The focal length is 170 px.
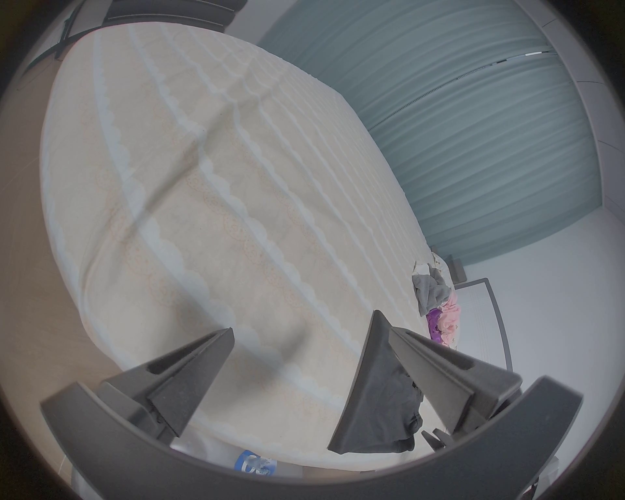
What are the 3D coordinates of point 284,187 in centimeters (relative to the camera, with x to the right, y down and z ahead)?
(-3.5, -8.0, 20.8)

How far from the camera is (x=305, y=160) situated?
264mm

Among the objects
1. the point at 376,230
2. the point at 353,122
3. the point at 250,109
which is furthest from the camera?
the point at 353,122

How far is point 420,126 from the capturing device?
104.4 centimetres

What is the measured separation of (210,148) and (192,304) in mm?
151

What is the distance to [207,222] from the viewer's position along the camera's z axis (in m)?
0.13

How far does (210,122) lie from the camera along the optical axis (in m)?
0.15

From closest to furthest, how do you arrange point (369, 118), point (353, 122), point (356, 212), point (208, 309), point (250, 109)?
point (208, 309) → point (250, 109) → point (356, 212) → point (353, 122) → point (369, 118)

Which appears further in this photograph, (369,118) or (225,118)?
(369,118)

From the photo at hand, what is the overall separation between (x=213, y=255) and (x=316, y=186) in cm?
19.4

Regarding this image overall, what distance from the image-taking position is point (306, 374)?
14.5 centimetres

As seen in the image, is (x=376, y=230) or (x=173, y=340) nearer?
(x=173, y=340)

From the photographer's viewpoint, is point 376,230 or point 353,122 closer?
point 376,230

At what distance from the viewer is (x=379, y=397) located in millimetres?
193

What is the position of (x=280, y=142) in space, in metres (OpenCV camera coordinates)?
(-0.049, -0.167, 0.233)

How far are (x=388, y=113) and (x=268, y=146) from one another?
1.51m

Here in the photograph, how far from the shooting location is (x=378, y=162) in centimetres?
78.2

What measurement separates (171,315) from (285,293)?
0.10 meters

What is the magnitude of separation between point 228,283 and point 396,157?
65.08 inches

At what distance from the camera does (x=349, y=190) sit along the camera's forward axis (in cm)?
35.0

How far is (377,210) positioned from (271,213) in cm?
36.5

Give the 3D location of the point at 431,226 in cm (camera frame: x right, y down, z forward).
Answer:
(120.2, -23.4, 147.1)

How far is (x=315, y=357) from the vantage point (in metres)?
0.16
